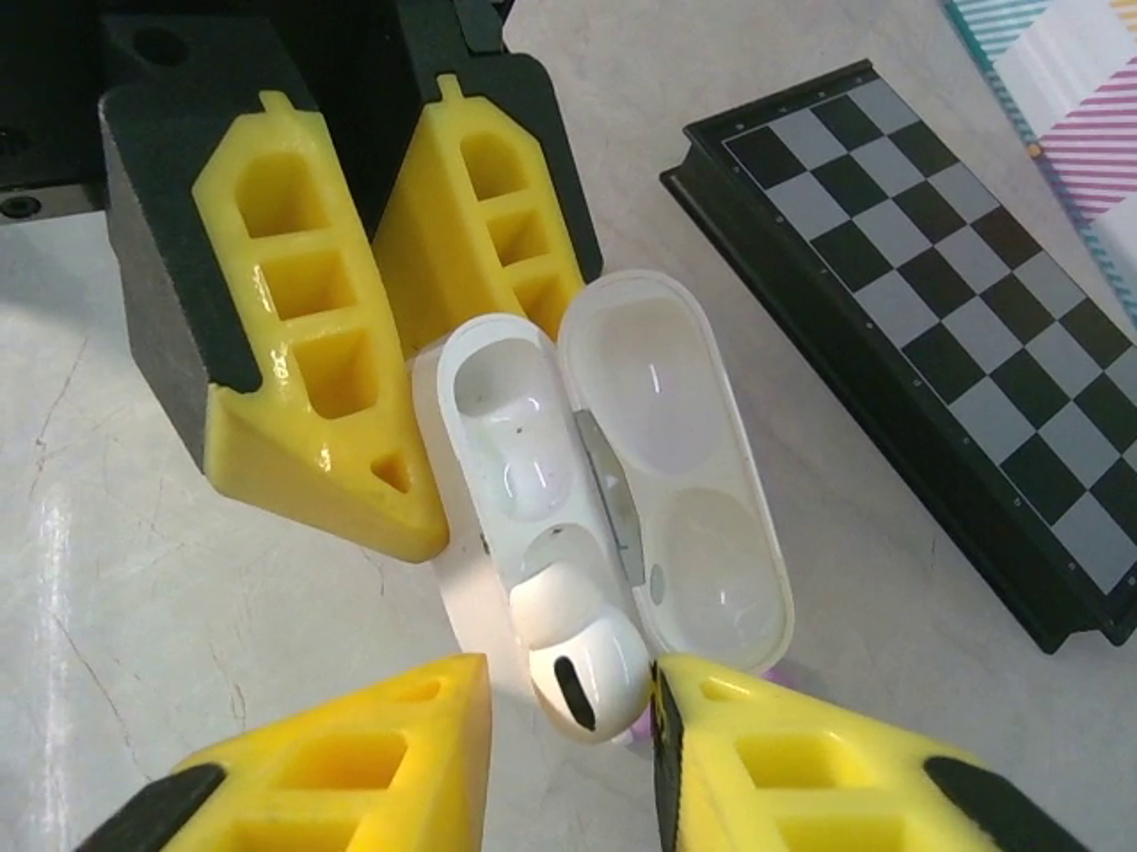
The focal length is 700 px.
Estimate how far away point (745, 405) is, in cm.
39.2
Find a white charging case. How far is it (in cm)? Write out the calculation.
Position in the image: (590, 453)
Edges: (533, 325), (648, 684)
Span in the image = √((648 − 533)² + (684 − 325)²) = 377 px
Actual span ≈ 5.1 cm
Depth = focal length × actual span / span in the image = 700 × 5.1 / 377 = 9.5 cm
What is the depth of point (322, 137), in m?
0.091
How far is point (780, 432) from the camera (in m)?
0.390
